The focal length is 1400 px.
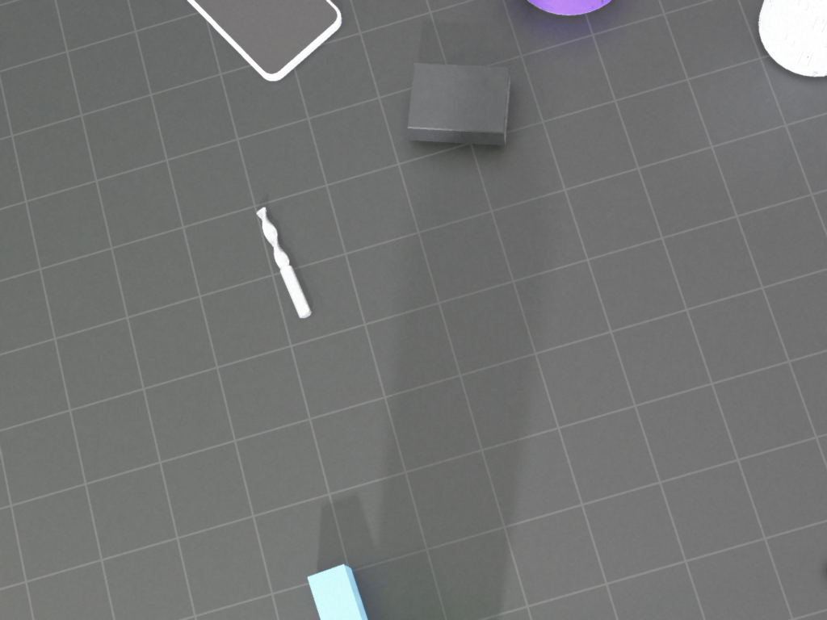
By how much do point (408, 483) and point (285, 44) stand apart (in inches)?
12.39

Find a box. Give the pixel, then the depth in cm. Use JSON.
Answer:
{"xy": [459, 103], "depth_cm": 92.9}

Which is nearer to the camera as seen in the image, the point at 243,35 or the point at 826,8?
the point at 826,8

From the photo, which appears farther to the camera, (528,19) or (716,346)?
(528,19)

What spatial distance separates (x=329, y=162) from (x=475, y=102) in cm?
10.7

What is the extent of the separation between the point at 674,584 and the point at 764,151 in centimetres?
29.0

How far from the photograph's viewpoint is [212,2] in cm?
98.1

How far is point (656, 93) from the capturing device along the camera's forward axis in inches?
37.13

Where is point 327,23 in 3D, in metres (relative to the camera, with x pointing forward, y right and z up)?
(0.969, -0.059, 0.198)

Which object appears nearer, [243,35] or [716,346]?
[716,346]

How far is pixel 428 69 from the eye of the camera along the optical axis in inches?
36.91

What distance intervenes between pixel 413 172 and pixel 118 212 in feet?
0.67

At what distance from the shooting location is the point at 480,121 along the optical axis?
0.93 metres

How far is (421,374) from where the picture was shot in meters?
0.91

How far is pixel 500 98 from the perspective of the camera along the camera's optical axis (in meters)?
0.93

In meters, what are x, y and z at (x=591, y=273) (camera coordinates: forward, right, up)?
(0.916, 0.116, 0.024)

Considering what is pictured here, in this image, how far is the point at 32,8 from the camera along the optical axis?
3.289 ft

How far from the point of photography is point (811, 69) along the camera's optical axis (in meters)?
0.92
